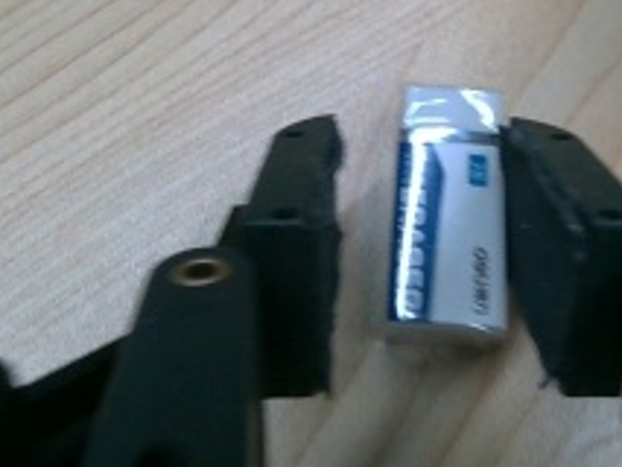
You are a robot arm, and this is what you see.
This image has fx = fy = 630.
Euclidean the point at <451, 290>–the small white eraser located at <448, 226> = 0.9 cm
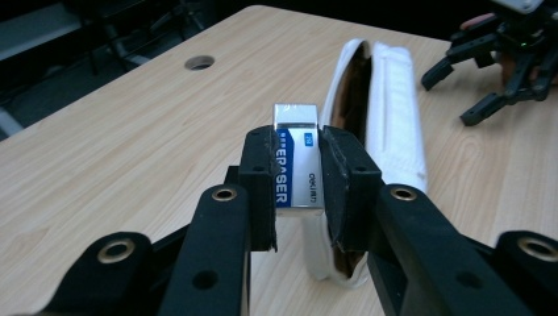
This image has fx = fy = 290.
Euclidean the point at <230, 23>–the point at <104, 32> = 150.6 cm
